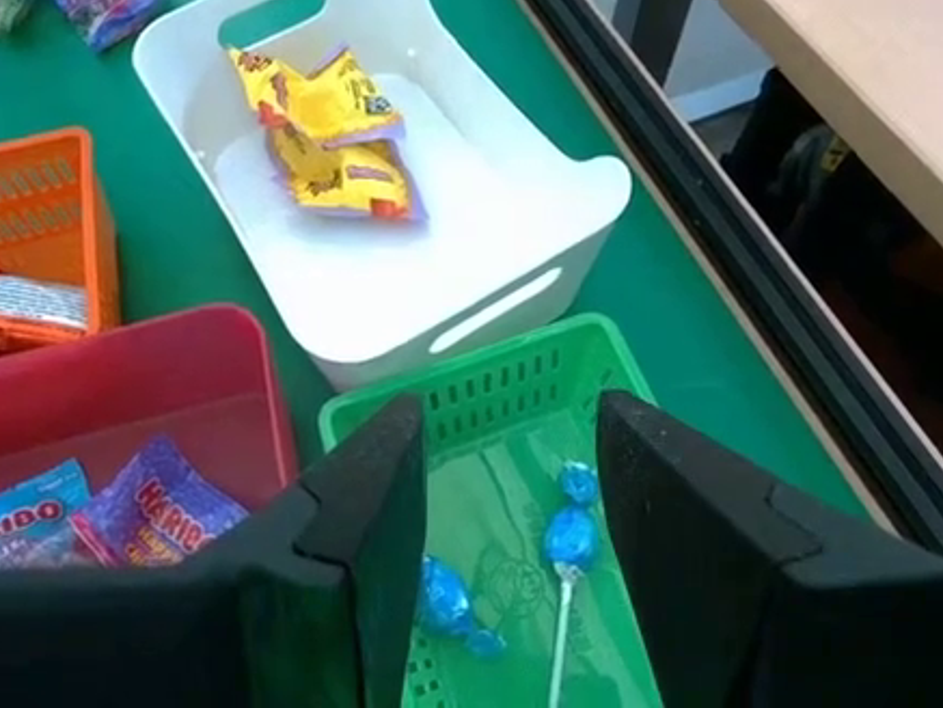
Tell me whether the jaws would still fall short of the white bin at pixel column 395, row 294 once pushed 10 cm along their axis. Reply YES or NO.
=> YES
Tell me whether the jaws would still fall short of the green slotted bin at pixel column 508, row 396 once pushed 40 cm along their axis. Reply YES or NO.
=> NO
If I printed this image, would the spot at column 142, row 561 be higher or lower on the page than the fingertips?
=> lower
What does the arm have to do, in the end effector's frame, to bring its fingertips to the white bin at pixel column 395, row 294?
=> 3.1 cm to the left, 5.0 cm down and 21.5 cm forward
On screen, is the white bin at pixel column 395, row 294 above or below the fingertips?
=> above
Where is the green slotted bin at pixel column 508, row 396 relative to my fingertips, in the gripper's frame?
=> 1.6 cm to the right, 7.2 cm down and 15.5 cm forward
